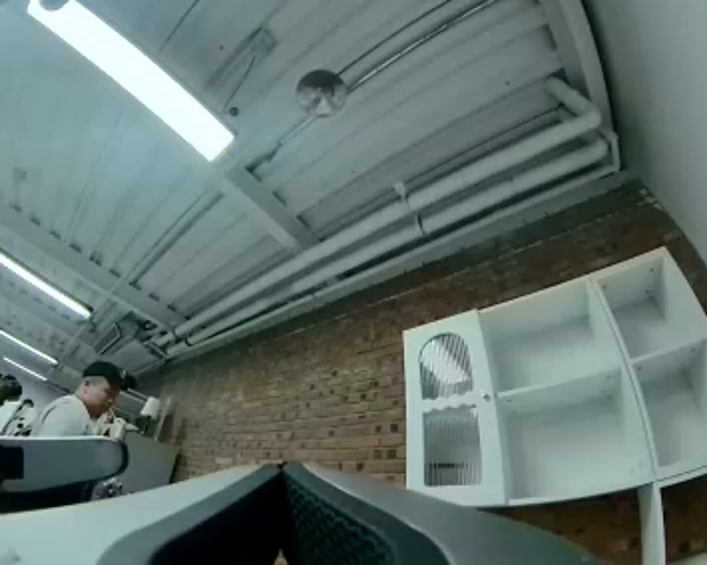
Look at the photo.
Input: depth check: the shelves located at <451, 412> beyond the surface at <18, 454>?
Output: Yes
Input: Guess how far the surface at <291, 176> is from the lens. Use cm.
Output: 181.6 cm
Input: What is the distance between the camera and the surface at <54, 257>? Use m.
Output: 1.973 m
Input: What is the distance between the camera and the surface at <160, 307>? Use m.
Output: 2.762 m
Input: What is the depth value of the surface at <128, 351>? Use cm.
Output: 306.2 cm
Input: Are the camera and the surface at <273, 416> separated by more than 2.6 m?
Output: No
